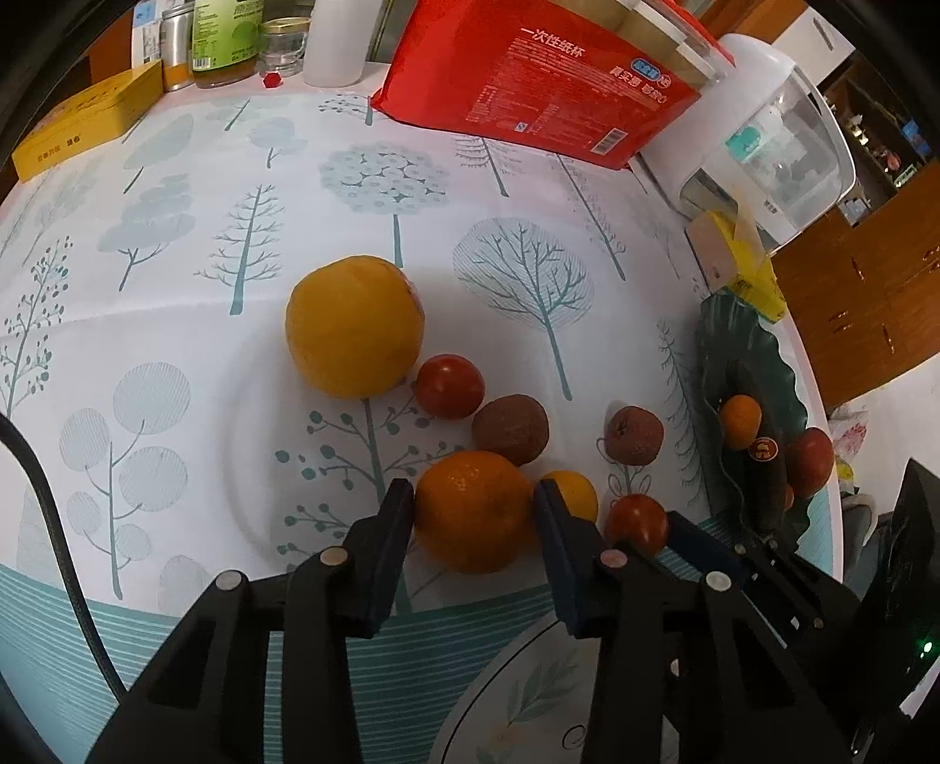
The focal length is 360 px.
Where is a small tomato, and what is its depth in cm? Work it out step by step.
Location: (449, 385)
Endpoints: (413, 387), (485, 387)
Apparent size = 485 - 413 = 72 px
Real size ≈ 2.9 cm
Distance from the camera = focal length * real size / apparent size = 360 * 2.9 / 72 = 14.5 cm
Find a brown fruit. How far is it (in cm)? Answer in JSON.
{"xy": [509, 428], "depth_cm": 13.6}
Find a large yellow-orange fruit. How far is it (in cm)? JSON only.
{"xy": [353, 325], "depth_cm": 11.0}
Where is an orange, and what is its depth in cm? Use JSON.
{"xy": [473, 510], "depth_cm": 11.0}
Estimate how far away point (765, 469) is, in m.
0.199
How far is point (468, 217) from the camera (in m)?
0.208
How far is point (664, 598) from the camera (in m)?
0.064
